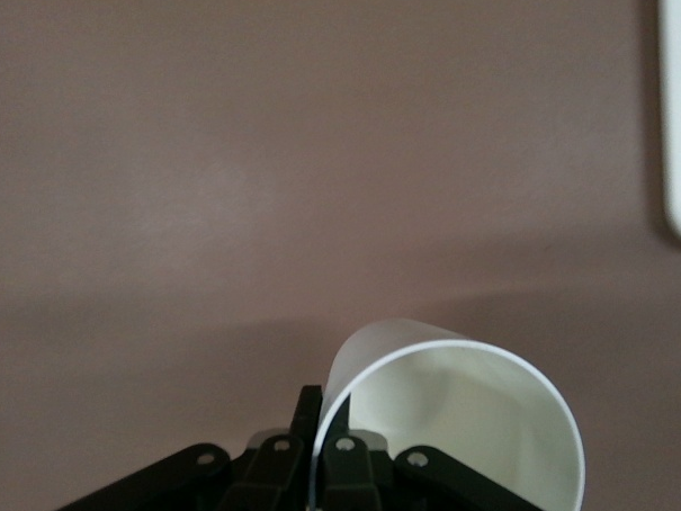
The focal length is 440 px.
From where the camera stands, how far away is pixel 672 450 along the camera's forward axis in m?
0.296

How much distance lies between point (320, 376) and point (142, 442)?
142 mm

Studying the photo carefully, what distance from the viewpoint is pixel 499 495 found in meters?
0.095

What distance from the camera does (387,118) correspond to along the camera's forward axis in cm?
29.5

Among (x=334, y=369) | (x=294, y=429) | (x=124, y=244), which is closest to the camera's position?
(x=294, y=429)

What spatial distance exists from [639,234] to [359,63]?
0.222 meters

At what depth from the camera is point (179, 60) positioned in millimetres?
301

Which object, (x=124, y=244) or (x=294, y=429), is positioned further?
(x=124, y=244)

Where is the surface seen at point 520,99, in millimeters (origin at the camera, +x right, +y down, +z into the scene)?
(120, -104, 289)

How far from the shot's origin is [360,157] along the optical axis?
0.976ft

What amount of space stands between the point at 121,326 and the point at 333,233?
16.8cm

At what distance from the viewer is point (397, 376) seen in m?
0.213

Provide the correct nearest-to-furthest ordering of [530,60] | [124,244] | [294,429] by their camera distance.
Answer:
[294,429] < [530,60] < [124,244]

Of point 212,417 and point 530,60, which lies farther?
point 212,417

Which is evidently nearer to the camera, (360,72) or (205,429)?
(360,72)

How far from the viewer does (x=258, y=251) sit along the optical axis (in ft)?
1.004

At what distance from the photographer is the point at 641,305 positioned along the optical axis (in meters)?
0.292

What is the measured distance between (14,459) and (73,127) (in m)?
0.250

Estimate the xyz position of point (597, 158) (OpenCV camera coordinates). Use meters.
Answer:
(0.172, -0.065, 0.288)

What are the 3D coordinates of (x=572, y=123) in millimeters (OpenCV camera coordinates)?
(155, -88, 287)

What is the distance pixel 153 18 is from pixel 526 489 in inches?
13.59

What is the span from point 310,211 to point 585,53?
21.1 centimetres

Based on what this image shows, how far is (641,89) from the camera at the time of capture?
28.3 centimetres
